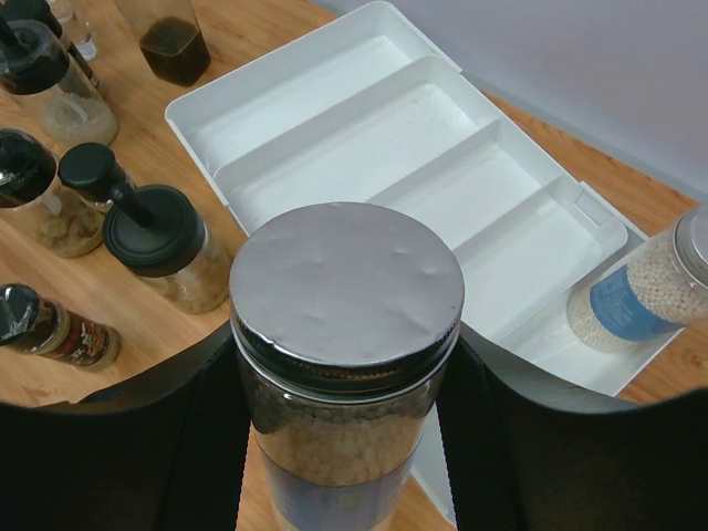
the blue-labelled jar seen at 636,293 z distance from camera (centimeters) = 27.4
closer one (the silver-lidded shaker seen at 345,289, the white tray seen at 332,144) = silver-lidded shaker
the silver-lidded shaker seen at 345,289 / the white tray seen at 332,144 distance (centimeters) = 36.5
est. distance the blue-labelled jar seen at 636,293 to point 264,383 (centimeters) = 27.3
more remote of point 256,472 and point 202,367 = point 256,472
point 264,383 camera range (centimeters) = 9.3
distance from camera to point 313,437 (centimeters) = 10.0
